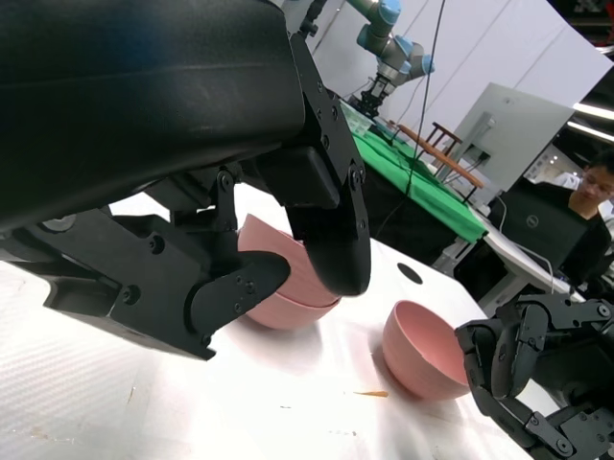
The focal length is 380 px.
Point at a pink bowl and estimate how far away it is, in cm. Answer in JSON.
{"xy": [418, 361], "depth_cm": 36.7}
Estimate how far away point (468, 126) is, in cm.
200.9
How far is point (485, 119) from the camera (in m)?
1.886
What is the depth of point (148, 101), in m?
0.061
